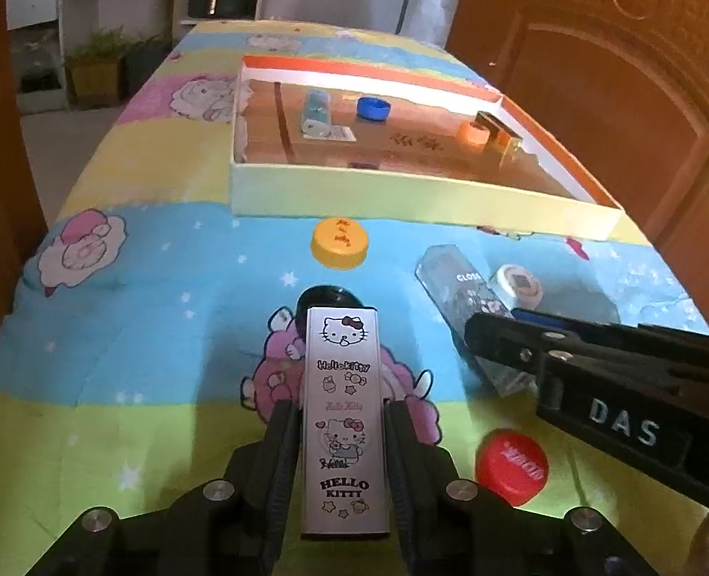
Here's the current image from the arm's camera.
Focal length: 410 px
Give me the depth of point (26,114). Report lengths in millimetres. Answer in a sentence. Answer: Seen from the camera, point (26,114) lies at a depth of 1305 mm.
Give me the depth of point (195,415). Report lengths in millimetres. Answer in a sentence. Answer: Seen from the camera, point (195,415) lies at a depth of 138 mm.
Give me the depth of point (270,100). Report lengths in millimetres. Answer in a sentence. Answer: Seen from the camera, point (270,100) lies at a depth of 342 mm.
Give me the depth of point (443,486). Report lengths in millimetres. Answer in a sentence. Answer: Seen from the camera, point (443,486) lies at a depth of 80 mm.
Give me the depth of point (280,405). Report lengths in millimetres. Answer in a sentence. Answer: Seen from the camera, point (280,405) lies at a depth of 115 mm.
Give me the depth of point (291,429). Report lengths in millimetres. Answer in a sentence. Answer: Seen from the camera, point (291,429) lies at a depth of 108 mm.
